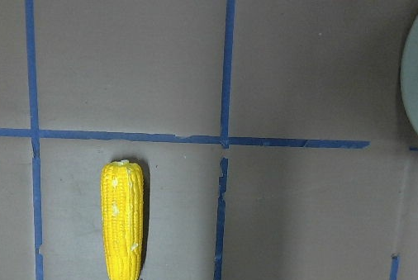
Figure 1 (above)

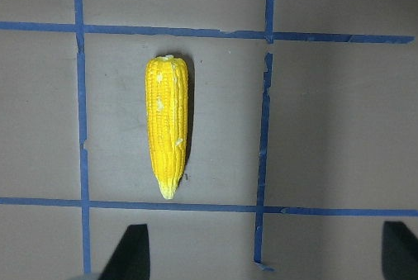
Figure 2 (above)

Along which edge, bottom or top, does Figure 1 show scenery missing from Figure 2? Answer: Top
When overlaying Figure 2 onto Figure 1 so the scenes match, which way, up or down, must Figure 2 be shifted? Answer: Down
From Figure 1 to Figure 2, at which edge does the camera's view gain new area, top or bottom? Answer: Bottom
